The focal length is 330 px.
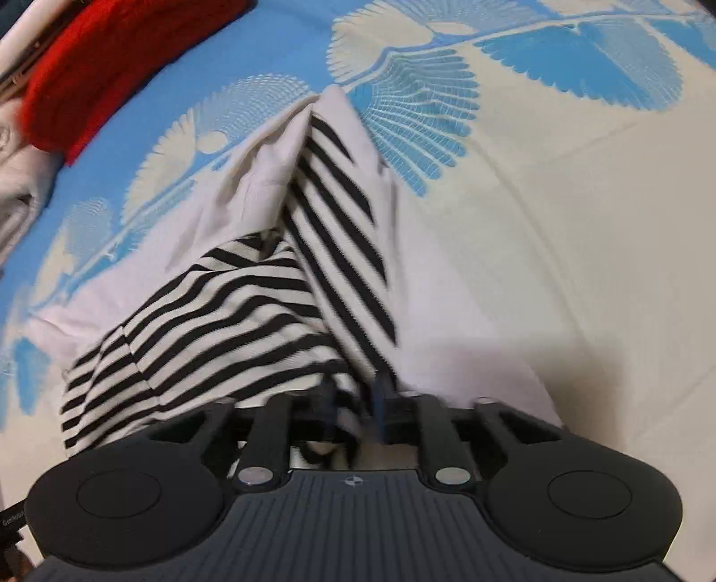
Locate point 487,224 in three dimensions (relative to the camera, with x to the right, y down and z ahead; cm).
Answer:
(8.3, -4.8, 19.6)

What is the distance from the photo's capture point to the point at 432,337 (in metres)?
0.182

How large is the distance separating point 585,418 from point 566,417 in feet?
0.039

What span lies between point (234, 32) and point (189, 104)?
21.6 centimetres

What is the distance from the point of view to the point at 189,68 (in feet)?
1.433

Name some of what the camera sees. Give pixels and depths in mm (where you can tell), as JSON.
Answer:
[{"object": "garment", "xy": [233, 323], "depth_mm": 181}, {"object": "red cushion", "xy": [112, 67]}, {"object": "white folded blanket", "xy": [17, 188]}]

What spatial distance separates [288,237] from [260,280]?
0.127ft

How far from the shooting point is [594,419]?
0.469 feet

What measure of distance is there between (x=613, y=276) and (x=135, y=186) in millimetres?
509

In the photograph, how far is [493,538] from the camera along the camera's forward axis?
40 mm

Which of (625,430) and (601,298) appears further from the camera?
(601,298)

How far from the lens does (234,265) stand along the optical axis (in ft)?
0.663

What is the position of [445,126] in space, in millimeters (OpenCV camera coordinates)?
(69, -134, 228)

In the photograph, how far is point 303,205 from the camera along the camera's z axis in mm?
219

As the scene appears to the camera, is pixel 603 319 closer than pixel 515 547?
No

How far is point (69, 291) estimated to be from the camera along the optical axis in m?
0.344

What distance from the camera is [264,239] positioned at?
207 mm

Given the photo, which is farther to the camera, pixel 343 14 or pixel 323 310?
pixel 343 14
